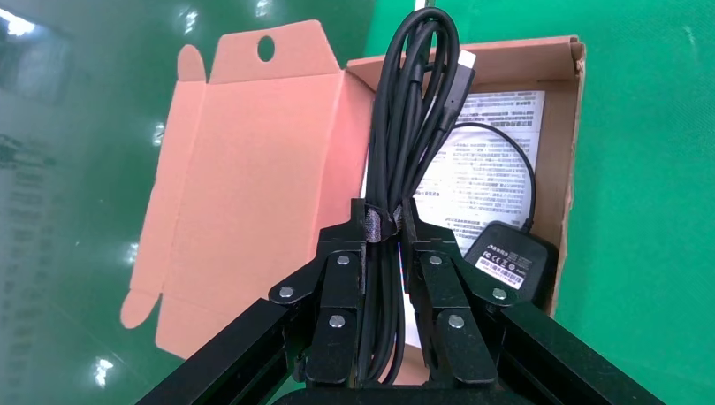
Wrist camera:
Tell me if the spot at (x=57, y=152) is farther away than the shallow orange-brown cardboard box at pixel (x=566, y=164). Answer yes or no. Yes.
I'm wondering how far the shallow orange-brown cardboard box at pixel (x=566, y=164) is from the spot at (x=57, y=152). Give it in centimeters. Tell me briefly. The spot at (x=57, y=152) and the shallow orange-brown cardboard box at pixel (x=566, y=164) are 79 cm apart.
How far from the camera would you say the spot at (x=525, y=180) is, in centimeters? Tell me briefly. Seen from the camera, the spot at (x=525, y=180) lies at a depth of 26 cm.
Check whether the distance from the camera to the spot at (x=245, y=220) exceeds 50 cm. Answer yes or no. No.
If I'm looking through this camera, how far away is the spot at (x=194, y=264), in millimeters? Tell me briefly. The spot at (x=194, y=264) appears at a camera distance of 379 mm.
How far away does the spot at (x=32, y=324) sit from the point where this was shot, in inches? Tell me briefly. The range from the camera to the spot at (x=32, y=324) is 25 in.
